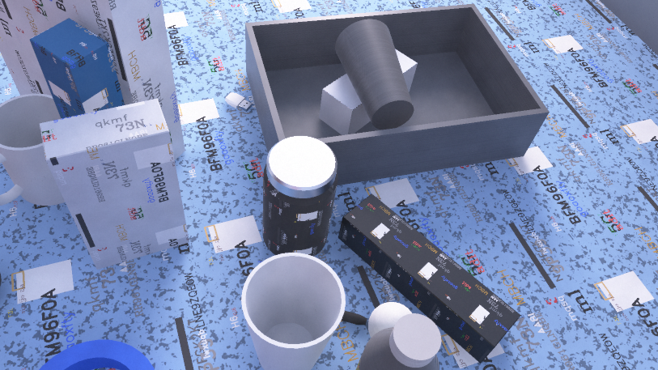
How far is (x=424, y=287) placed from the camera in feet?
1.65

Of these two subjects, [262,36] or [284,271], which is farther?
[262,36]

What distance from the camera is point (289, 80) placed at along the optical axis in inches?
27.70

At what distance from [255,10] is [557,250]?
0.51m

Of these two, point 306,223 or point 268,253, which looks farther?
point 268,253

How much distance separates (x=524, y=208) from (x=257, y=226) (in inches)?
11.66

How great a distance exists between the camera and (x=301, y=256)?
0.43 m

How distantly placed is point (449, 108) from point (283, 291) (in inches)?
14.01

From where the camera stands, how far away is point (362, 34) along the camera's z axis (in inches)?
23.80

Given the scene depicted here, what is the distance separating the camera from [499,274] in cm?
56.5

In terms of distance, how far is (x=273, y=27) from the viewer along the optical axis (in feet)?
2.16

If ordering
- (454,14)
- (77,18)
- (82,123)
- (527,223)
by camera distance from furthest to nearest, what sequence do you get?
(454,14), (527,223), (77,18), (82,123)

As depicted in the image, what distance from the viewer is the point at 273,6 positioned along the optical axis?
0.80 meters

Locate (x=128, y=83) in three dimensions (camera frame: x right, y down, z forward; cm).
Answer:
(-17.5, -8.8, 48.0)

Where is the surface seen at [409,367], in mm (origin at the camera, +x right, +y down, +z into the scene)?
(51, 115, 348)

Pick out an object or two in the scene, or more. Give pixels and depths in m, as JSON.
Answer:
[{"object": "box", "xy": [427, 277], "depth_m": 0.509}, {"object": "bottle", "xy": [401, 355], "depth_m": 0.337}, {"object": "plug", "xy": [238, 101], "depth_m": 0.665}]

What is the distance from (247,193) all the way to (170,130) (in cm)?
10.3

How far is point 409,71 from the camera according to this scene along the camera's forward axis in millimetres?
674
